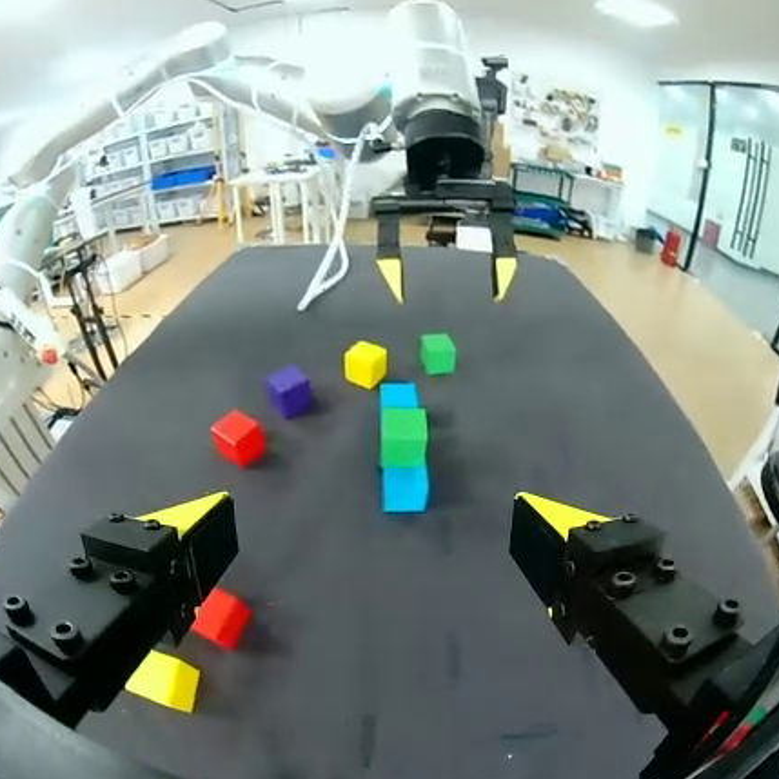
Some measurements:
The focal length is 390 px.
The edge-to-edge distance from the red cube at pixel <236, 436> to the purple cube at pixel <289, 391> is 39 mm.
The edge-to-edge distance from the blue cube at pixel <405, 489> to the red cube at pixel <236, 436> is 102 mm.
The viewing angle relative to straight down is 52 deg.
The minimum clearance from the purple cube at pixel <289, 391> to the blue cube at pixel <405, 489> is 117 mm.
